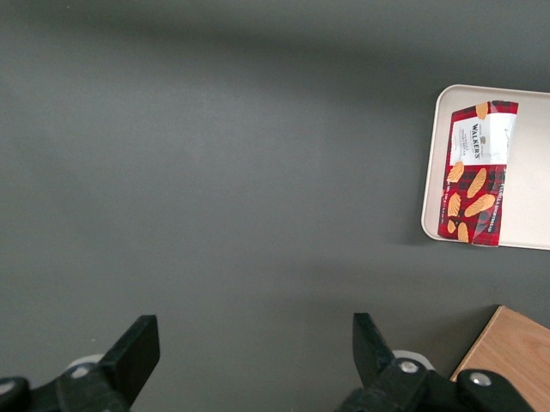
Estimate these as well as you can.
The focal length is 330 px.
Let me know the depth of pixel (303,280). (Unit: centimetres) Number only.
59.3
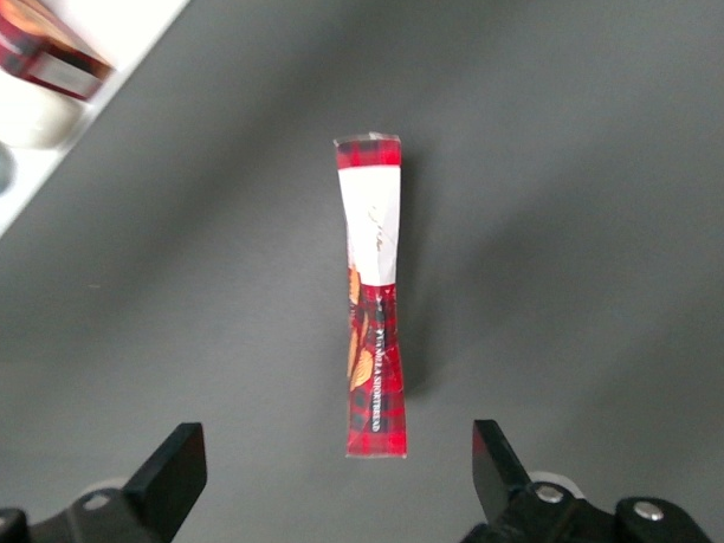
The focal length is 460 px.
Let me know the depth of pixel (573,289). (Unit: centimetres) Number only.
38.2
